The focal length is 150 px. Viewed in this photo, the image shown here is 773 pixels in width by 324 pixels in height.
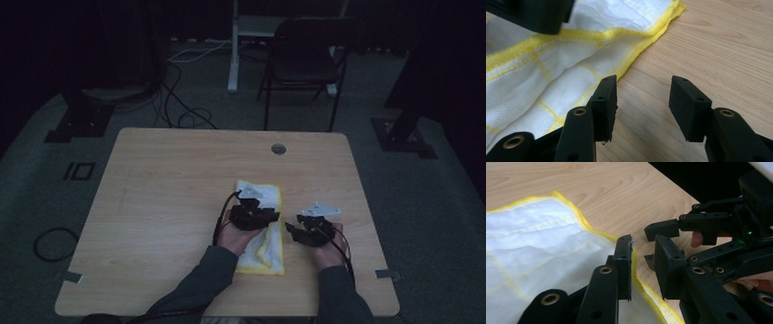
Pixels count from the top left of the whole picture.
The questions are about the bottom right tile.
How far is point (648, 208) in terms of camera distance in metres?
0.251

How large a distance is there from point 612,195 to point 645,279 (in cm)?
14.3

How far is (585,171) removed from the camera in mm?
246

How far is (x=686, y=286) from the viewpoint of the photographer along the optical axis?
0.220 ft

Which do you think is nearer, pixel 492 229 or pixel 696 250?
pixel 492 229

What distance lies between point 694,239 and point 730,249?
0.061 meters

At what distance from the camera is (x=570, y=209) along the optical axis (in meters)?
0.170

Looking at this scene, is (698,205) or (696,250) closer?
(698,205)

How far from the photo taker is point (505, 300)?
9.4cm

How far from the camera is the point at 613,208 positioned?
218 mm

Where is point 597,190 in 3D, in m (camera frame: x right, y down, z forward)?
(-0.049, -0.082, 0.229)

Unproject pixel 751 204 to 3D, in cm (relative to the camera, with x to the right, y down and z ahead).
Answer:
(11.2, -3.5, 13.5)

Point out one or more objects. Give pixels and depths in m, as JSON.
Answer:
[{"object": "yellow hem", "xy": [588, 225], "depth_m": 0.177}]

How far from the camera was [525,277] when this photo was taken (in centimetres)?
10.7

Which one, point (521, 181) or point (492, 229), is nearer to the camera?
point (492, 229)

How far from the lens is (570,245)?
5.70 inches

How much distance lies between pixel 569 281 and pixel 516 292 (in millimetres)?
34

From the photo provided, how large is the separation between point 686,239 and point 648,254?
87 millimetres
